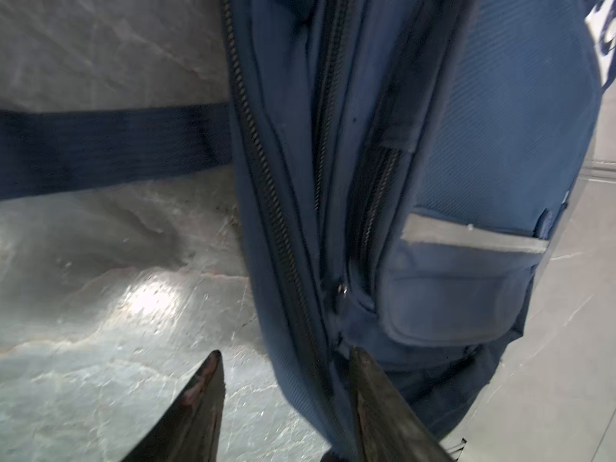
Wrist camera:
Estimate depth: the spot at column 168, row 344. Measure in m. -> Close to 0.124 m.
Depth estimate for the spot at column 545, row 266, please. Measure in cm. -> The camera is 72.4 cm from the spot at column 545, row 266.
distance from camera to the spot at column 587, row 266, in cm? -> 68.5 cm.
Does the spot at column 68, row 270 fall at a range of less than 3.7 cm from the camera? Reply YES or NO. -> NO
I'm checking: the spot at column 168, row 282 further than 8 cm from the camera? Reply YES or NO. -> YES
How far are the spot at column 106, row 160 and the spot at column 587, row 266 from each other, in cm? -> Roughly 96.2 cm.
